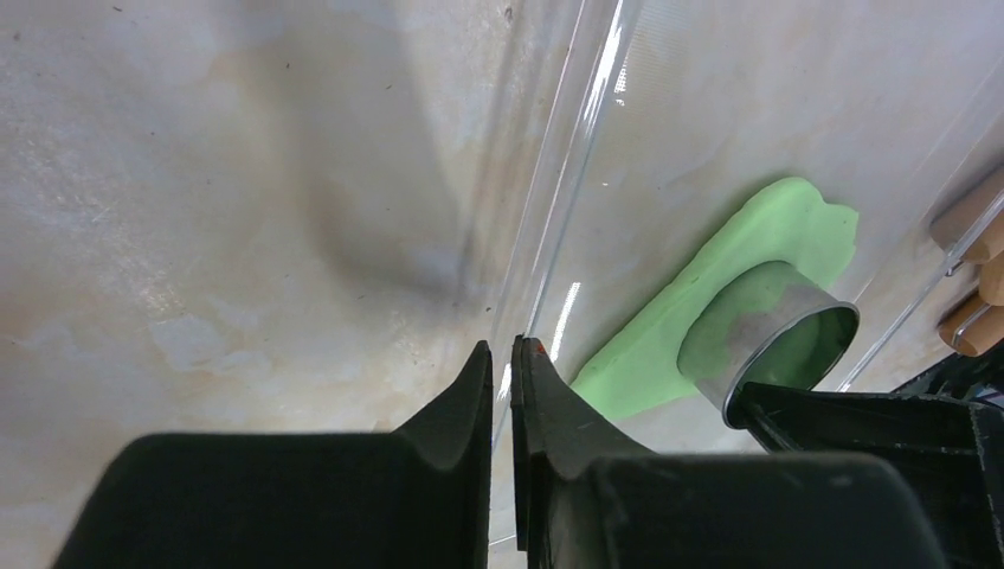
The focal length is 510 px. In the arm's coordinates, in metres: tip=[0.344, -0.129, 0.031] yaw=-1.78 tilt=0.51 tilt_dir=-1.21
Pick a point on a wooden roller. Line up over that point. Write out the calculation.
Wooden roller: at (953, 224)
Going straight down, the gripper lands at: (484, 313)
Gap right in the image ≈ 0.271 m
Gap up in the image ≈ -0.025 m, after correcting for the viewing angle (in raw pixels, the point is above the landing spot)
Image right, in the arm's axes = (cos(yaw), sin(yaw)) = (cos(-1.78), sin(-1.78)) = (-0.208, -0.978)
Image up, in the arm's axes = (-sin(yaw), cos(yaw)) = (0.978, -0.208)
Move = gap right * image right + gap up * image up = 0.271 * (-0.208, -0.978) + (-0.025) * (0.978, -0.208) = (-0.081, -0.260) m
New position = tip + move = (0.344, -0.129) + (-0.081, -0.260) = (0.263, -0.389) m
Length of the move = sqrt((-0.081)^2 + (-0.260)^2) = 0.272 m
Already lined up (within 0.02 m)? 0.272 >= 0.02, so no
